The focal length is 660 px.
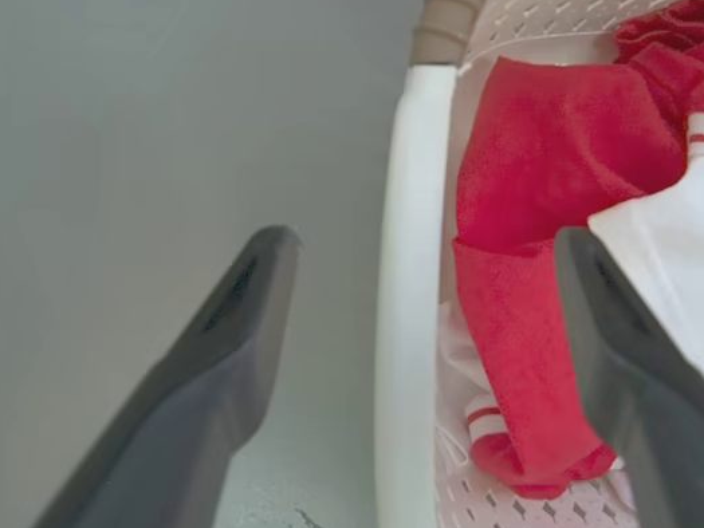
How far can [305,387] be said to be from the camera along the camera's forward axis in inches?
10.85

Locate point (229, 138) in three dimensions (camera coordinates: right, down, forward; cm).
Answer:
(-4.7, -4.8, 25.4)

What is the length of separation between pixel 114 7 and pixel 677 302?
0.22 m

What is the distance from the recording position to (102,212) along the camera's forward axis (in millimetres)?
254

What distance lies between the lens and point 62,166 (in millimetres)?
249

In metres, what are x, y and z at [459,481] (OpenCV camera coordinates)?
(0.036, 0.074, 0.227)

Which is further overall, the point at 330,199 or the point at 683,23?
the point at 330,199

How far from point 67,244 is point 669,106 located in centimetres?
21.7

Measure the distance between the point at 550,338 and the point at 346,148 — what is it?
0.11 metres

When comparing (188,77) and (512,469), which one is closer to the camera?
(512,469)

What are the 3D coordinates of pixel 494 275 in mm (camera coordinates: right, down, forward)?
(41, 3, 187)

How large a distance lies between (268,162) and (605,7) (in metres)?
0.13

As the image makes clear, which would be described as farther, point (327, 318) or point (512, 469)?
point (327, 318)

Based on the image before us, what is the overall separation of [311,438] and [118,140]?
0.465ft

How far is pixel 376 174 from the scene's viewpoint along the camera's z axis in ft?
0.85

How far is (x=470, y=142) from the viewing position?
197 mm

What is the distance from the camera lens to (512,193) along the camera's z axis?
0.19 m

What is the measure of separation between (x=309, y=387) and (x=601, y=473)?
116mm

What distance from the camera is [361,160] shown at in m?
0.26

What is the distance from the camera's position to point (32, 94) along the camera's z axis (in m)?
0.24

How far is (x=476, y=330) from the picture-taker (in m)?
0.19
